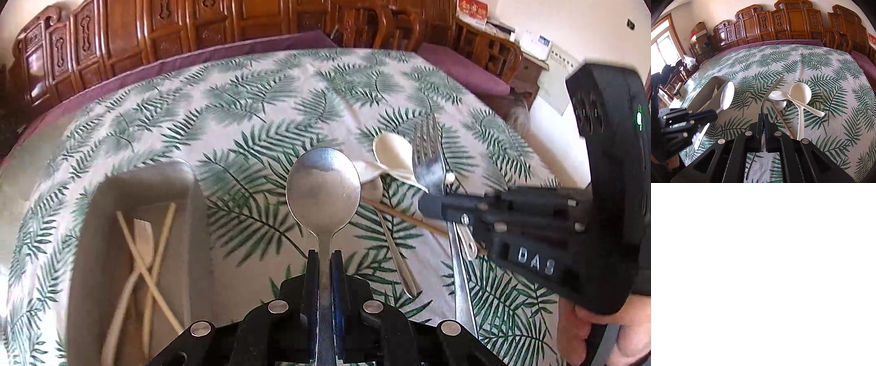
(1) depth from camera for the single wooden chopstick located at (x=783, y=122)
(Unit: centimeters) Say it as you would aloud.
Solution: seventeen centimetres
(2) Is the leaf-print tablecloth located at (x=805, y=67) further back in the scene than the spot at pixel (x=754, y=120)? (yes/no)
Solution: yes
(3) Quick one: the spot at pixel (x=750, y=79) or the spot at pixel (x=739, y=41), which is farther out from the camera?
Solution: the spot at pixel (x=739, y=41)
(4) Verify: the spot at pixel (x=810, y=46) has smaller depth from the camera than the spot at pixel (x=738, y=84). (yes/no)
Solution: no
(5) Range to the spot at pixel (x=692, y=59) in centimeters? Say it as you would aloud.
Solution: one hundred thirty-one centimetres
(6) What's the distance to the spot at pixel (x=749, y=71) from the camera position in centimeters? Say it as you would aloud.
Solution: thirty-five centimetres
